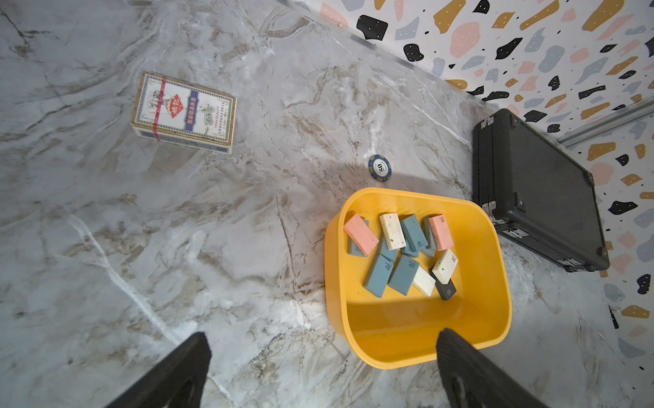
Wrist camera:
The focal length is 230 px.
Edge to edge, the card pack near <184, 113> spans 6 cm.
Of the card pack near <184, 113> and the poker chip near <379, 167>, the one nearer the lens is the card pack.
